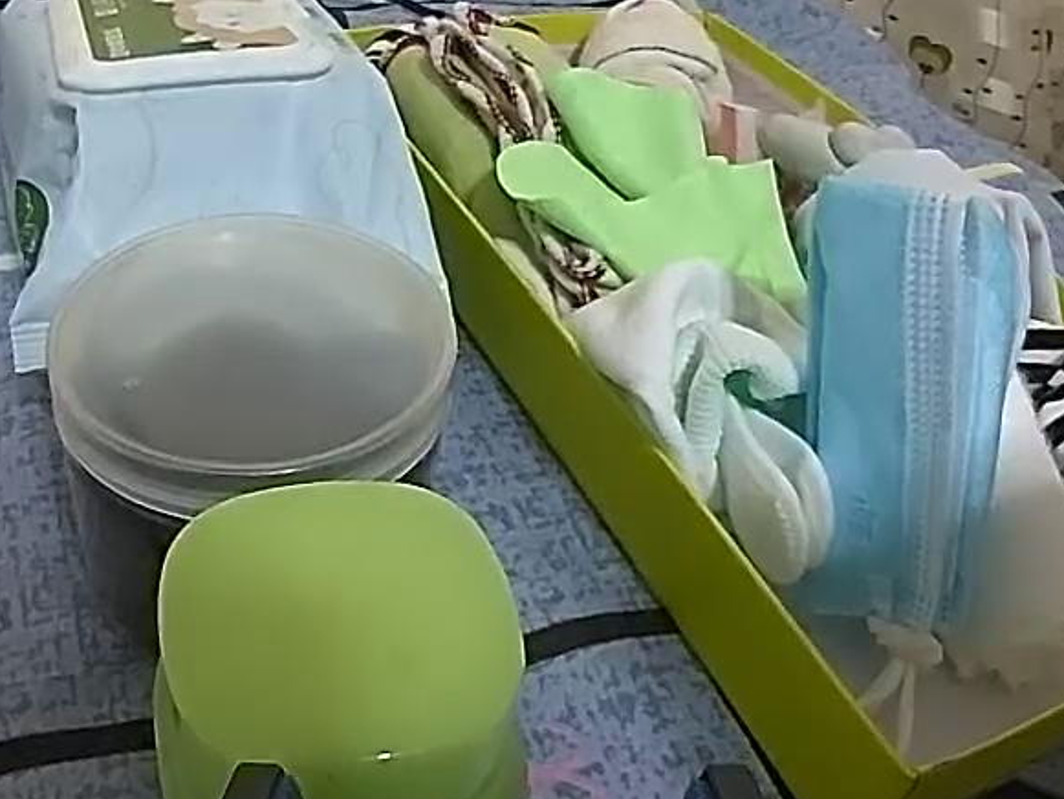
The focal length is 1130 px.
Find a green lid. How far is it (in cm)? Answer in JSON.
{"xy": [341, 625], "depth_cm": 14.6}
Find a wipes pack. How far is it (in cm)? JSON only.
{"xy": [169, 96], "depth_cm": 22.6}
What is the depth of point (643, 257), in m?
0.254
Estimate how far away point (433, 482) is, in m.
0.244
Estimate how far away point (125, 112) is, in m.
0.221
